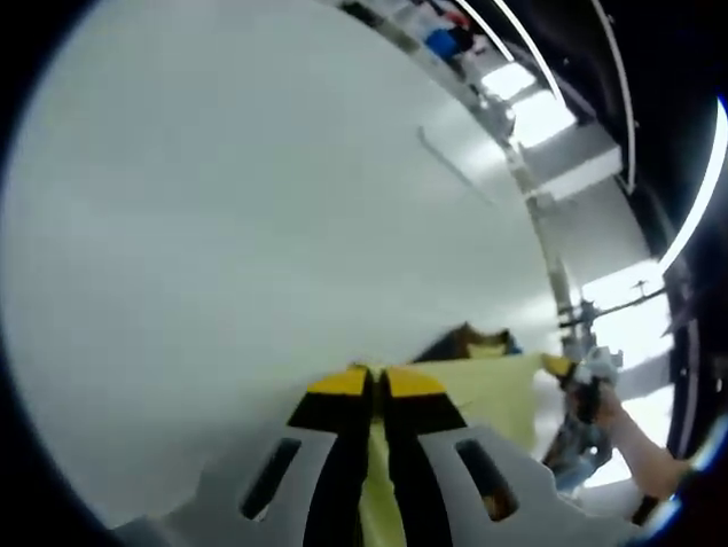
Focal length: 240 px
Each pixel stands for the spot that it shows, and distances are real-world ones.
Measured point to point, the spot at pixel (217, 305) and the spot at pixel (261, 249) are 4 centimetres apart.
Seen from the camera, of the spot at pixel (252, 366) and the spot at pixel (482, 344) the further one is the spot at pixel (482, 344).
The spot at pixel (282, 110) appears at a camera distance of 17 centimetres.
From where the picture was taken, the spot at pixel (297, 387) is about 12 centimetres away.
Measured from the camera, the spot at pixel (261, 249) is 13 centimetres away.
Along the camera's viewing axis, the spot at pixel (217, 305) is 11 centimetres out.
Seen from the camera, the spot at pixel (260, 360) lies at a depth of 11 centimetres.
